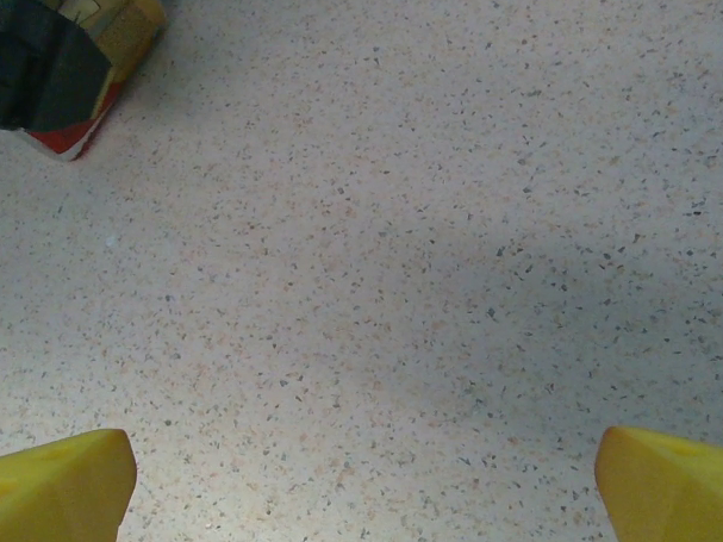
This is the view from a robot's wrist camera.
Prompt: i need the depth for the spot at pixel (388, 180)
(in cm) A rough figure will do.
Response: approximately 27 centimetres

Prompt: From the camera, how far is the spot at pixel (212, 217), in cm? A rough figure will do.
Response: approximately 30 centimetres

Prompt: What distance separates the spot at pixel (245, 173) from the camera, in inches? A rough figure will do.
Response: approximately 12 inches

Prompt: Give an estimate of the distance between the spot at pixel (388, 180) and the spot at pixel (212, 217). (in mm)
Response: approximately 115 millimetres

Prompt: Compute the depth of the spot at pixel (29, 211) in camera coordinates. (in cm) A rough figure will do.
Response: approximately 35 centimetres

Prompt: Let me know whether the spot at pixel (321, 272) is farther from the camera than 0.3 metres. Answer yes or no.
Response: no

